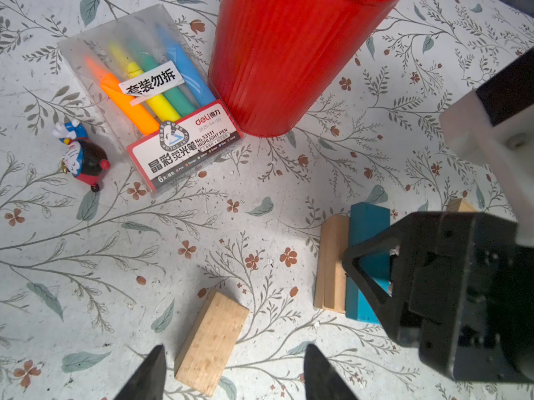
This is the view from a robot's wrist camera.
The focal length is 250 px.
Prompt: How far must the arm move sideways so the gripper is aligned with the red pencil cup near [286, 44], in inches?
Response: 1.3 in to the right, approximately.

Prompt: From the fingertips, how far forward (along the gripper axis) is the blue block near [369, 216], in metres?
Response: Around 0.121 m to go.

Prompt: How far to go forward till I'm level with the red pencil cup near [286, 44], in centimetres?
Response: 11.7 cm ahead.

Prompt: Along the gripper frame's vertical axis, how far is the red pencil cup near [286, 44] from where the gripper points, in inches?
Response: Shift 4.3 in up.

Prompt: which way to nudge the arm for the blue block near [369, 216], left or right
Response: The answer is right.

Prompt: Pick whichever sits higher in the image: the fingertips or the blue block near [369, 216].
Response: In the image, the blue block near [369, 216] appears higher than the fingertips.

